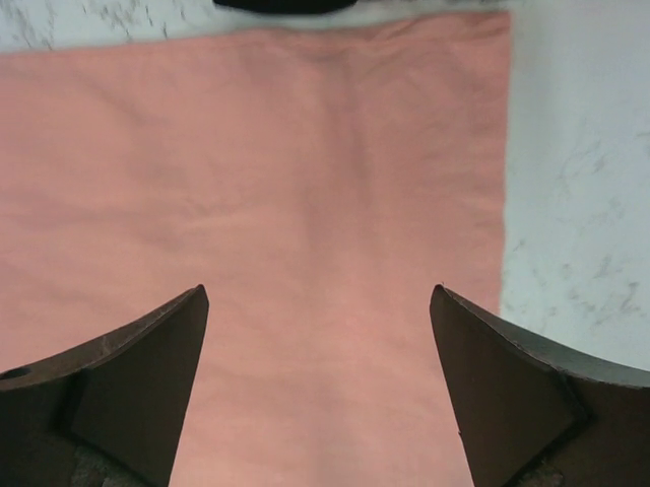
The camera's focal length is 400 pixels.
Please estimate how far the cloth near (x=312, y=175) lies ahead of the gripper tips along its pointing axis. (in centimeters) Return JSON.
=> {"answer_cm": 13.5}
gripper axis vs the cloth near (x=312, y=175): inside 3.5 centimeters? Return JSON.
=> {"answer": false}
